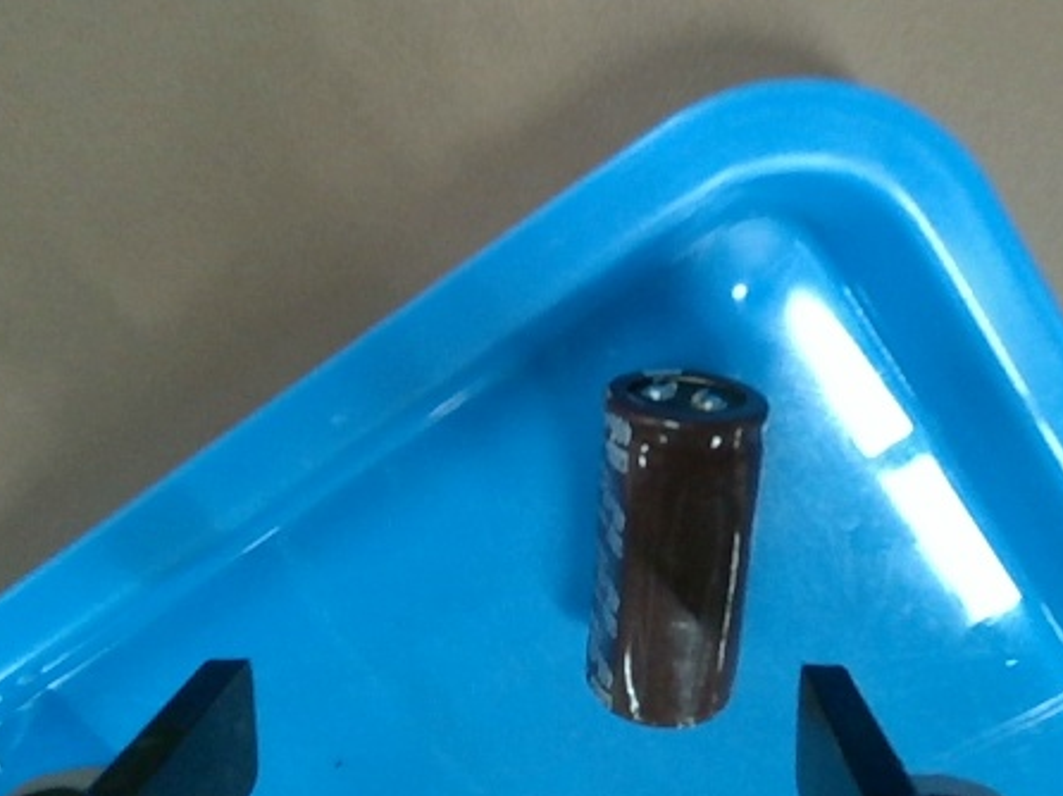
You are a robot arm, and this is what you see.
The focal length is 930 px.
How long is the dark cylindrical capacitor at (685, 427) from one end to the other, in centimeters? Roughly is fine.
6 centimeters.
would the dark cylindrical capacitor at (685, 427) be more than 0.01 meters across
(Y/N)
Y.
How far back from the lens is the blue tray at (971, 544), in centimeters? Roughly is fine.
Depth: 19 centimeters.
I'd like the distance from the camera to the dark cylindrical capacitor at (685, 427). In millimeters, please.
About 152 millimeters.
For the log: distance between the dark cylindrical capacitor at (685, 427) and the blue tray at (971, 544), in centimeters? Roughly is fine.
~8 centimeters
